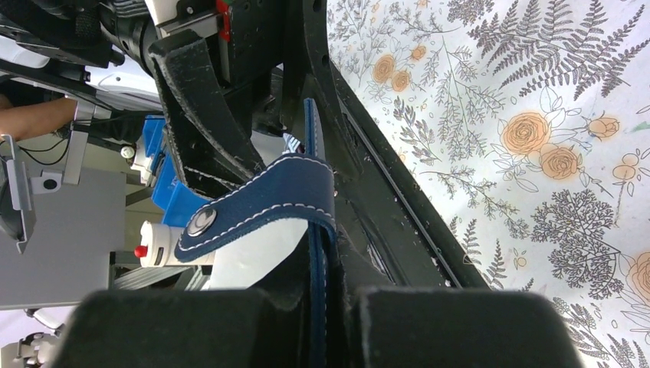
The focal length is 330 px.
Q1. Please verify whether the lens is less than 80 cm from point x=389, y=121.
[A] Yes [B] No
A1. A

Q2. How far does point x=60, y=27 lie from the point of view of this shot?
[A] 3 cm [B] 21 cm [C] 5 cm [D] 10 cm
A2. B

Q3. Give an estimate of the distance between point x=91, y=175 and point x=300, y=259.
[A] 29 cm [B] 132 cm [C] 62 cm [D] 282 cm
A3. D

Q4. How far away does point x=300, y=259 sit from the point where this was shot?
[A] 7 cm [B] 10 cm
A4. B

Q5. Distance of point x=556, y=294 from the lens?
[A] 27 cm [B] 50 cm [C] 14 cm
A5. A

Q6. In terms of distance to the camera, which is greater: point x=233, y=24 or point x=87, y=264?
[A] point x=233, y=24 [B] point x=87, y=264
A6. B

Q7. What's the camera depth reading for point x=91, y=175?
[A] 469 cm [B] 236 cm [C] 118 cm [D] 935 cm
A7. B

